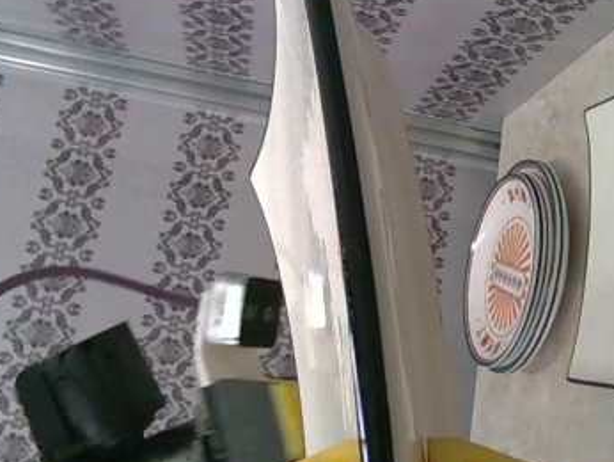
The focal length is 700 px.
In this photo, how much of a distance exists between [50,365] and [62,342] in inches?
15.10

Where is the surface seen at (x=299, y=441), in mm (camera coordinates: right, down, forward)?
(-3, 95, 322)

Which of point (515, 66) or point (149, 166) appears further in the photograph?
point (149, 166)

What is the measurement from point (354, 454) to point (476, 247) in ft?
2.133

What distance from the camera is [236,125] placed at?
0.845m

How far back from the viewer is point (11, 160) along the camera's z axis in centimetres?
81.5

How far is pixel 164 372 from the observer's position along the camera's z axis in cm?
80.0

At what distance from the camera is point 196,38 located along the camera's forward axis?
74.5 cm

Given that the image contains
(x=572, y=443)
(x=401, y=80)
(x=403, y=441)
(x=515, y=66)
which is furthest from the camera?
(x=401, y=80)

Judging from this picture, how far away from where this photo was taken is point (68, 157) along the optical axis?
82.1cm

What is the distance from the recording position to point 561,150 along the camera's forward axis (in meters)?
0.631

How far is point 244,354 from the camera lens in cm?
40.7

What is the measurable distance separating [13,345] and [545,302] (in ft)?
1.835

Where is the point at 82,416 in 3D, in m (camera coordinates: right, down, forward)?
(-0.125, 0.105, 0.417)

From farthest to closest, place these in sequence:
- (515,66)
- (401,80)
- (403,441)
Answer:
(401,80) → (515,66) → (403,441)

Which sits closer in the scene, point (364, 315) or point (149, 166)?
point (364, 315)

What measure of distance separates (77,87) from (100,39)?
0.231ft

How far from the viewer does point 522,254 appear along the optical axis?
614 mm

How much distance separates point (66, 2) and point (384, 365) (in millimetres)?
733

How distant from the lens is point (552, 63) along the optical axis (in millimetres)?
644

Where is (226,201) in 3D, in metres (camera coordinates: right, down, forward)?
(-0.092, -0.034, 0.832)

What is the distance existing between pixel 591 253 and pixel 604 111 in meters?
0.116

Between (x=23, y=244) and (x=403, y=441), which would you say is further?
(x=23, y=244)
